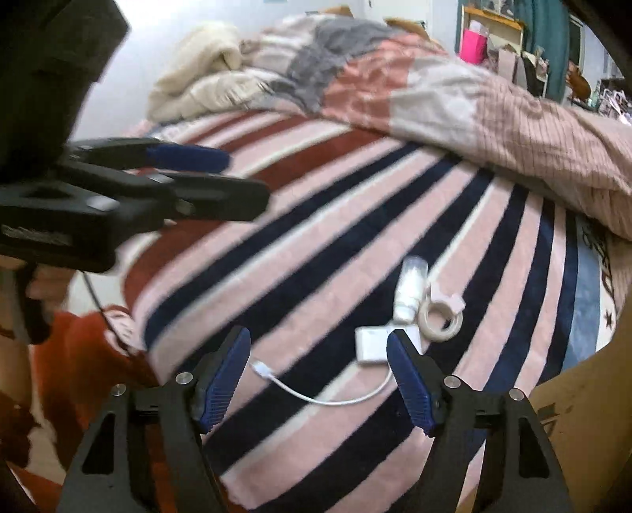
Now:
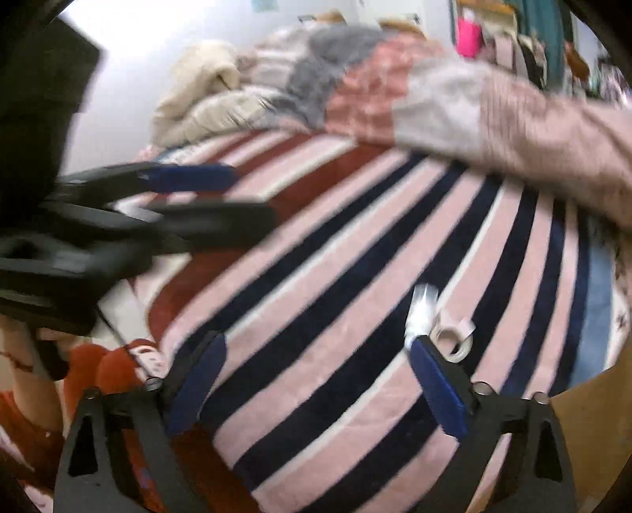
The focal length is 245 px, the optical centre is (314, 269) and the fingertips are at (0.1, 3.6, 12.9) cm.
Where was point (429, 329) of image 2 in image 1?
[419, 301]
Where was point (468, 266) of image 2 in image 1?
[458, 245]
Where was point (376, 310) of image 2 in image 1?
[364, 279]
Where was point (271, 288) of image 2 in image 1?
[254, 253]
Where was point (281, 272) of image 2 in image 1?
[266, 238]
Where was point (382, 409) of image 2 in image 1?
[370, 383]
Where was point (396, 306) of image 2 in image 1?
[385, 277]
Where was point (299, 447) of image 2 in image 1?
[278, 422]
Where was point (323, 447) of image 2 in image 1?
[304, 424]
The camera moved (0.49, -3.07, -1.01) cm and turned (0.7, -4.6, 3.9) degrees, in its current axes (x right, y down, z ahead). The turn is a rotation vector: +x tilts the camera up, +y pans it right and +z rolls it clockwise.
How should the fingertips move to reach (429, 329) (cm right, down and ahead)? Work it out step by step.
In image 1: (419, 301)
Lens distortion: too large to triangulate
Depth ≈ 19.1 cm
Right of the camera ≈ 9.9 cm
Down from the camera ≈ 5.2 cm
Offset = (right, down, depth) - fingertips = (9.9, 5.2, 19.1) - (0.1, 3.6, 12.9) = (9.8, 1.6, 6.2) cm
Between the fingers? no
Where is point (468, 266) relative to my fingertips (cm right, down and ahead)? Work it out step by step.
In image 1: (458, 245)
Lens distortion: too large to triangulate
Depth ≈ 23.3 cm
Right of the camera ≈ 17.1 cm
Down from the camera ≈ -0.4 cm
Offset = (right, down, depth) - fingertips = (17.1, -0.4, 23.3) - (0.1, 3.6, 12.9) = (17.0, -4.0, 10.4) cm
Between the fingers? no
